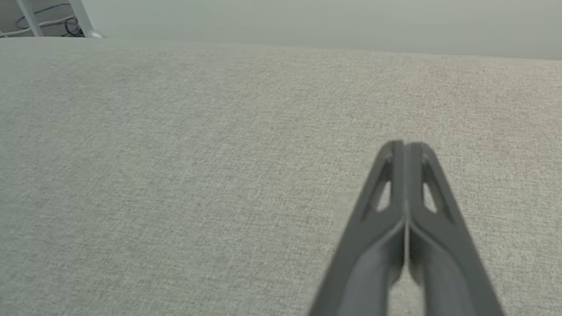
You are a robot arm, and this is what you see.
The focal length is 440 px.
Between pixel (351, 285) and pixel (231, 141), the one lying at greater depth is pixel (231, 141).
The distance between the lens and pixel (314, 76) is 41.7 centimetres.
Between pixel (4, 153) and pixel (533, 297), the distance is 38.8 centimetres.
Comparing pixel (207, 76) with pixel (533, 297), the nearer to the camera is pixel (533, 297).
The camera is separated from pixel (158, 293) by 26.4 centimetres.
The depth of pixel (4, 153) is 39.1 centimetres.
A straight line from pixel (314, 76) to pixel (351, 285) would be 36.1 centimetres long.
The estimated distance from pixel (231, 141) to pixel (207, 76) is 12.1 centimetres.
